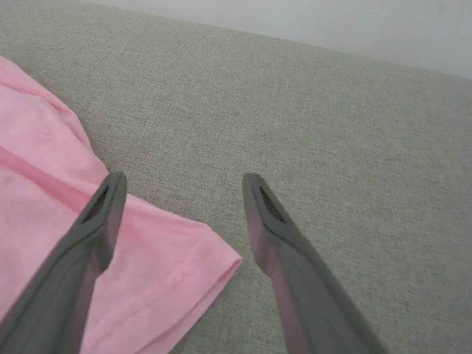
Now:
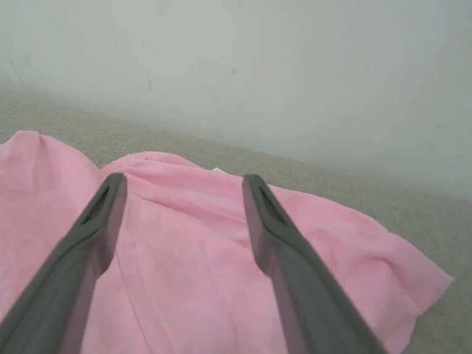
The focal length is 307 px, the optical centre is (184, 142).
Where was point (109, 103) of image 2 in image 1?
[106, 1]
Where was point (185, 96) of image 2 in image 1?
out of view
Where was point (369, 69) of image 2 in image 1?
out of view
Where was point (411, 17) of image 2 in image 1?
out of view
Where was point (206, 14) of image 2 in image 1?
out of view
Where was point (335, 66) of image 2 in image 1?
out of view
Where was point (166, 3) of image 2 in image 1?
out of view
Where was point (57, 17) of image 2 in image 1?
out of view
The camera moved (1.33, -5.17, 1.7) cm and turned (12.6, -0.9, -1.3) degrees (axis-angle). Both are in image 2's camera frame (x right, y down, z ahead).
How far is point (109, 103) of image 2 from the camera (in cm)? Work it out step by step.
In image 1: (106, 1)
Lens distortion: small
Corrected for the turn = (106, 1) rotated by (-12.6, 0.9, 1.3) degrees = (119, 75)
Shift in y = 75 - 103 = -28 px
Pixels from centre = 75 - 142 = -67 px
Depth = (focal length * move down - pixels from centre * move ahead) / shift = (307 * (-5.17) - (-67) * 1.7) / (-28) = (-1587.19 - (-113.9)) / (-28) = -1473.29 / (-28) = 52.6 cm
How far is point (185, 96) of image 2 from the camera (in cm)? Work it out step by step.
In image 1: out of view, so can't triangulate
Depth by eye ≈ 47.6 cm
